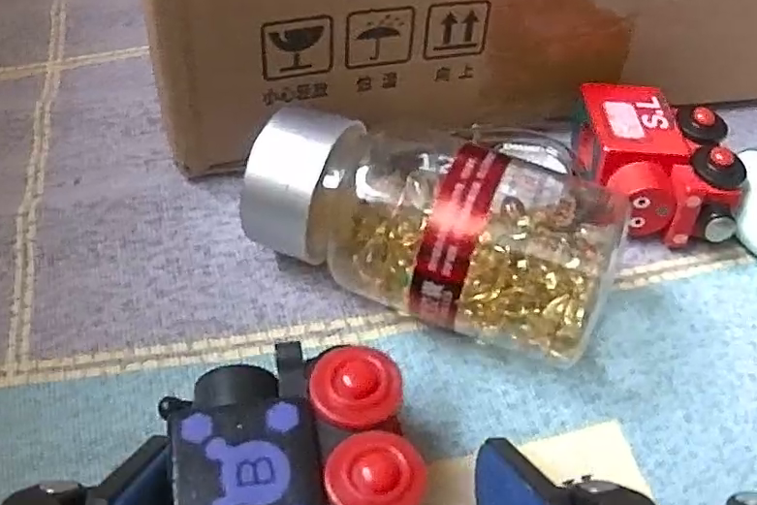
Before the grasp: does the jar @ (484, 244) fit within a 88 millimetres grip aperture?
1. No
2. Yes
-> 2
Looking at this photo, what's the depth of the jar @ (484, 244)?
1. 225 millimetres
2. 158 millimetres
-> 2
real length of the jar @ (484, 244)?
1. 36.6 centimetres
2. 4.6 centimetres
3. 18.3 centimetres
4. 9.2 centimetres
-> 4
